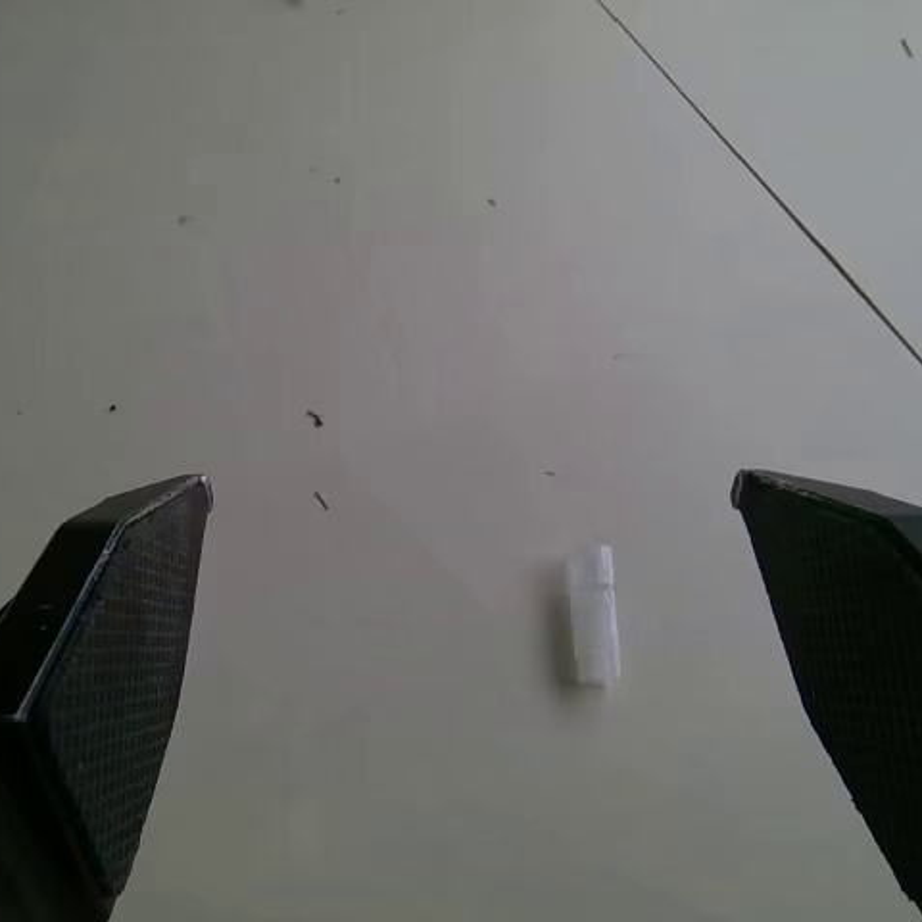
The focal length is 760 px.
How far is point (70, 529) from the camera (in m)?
0.07
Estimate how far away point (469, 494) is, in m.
0.19
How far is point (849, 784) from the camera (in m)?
0.08
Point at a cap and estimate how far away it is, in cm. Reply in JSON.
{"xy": [588, 615], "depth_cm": 17.3}
